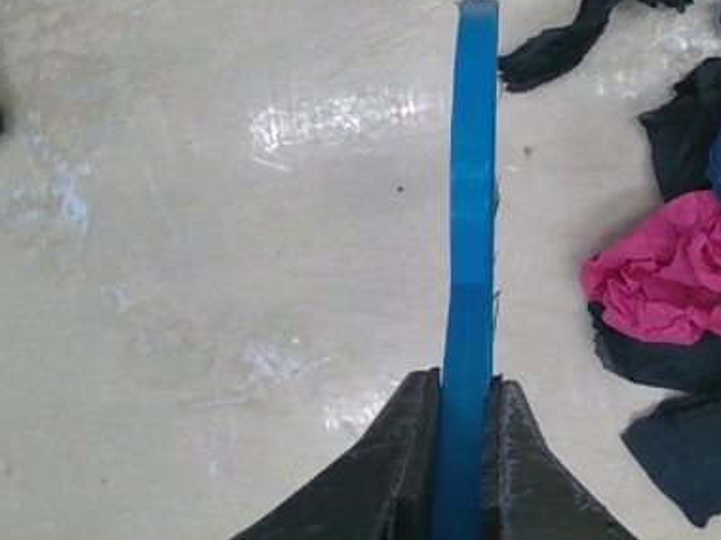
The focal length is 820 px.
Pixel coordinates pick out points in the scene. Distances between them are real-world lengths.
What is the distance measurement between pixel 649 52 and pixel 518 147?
0.212 feet

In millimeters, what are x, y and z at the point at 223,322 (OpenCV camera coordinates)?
(-58, 23, 378)

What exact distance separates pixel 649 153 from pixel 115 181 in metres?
0.230

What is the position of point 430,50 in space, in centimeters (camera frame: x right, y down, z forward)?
(2.9, -9.0, 33.3)

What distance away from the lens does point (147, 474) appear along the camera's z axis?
0.402 meters

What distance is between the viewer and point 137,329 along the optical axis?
389 millimetres

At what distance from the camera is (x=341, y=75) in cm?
34.4

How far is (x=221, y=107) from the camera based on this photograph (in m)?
0.360

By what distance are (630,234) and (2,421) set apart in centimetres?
30.2

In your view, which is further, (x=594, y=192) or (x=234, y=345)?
(x=234, y=345)

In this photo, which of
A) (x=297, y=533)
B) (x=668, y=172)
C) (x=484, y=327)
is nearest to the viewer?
(x=297, y=533)

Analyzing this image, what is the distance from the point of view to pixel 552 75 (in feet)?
1.027

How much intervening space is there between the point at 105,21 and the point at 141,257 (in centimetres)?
10.1

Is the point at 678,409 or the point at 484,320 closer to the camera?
the point at 484,320

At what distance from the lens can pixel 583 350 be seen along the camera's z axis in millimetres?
338

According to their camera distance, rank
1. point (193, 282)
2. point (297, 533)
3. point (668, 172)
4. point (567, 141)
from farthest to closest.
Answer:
1. point (193, 282)
2. point (567, 141)
3. point (668, 172)
4. point (297, 533)

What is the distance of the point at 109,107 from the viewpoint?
37.4 centimetres

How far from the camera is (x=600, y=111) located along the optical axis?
0.318 metres

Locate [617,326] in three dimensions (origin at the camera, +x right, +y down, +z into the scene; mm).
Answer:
(100, 22, 307)

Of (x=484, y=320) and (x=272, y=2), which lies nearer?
(x=484, y=320)

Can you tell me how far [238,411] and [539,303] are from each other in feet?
0.475

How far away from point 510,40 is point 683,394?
0.164 meters

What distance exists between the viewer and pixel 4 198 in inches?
15.52
